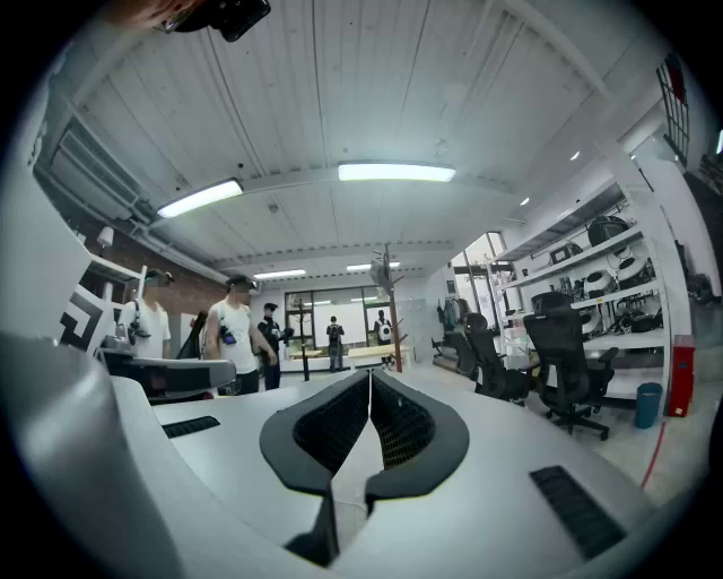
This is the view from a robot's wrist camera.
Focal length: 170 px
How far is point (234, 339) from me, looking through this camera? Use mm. roughly 1143mm
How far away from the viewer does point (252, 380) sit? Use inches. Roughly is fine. roughly 48in
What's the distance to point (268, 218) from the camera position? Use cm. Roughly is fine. roughly 222cm
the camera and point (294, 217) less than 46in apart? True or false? false
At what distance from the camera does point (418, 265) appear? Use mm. roughly 4614mm
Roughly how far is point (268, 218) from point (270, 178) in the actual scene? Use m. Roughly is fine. roughly 0.88m
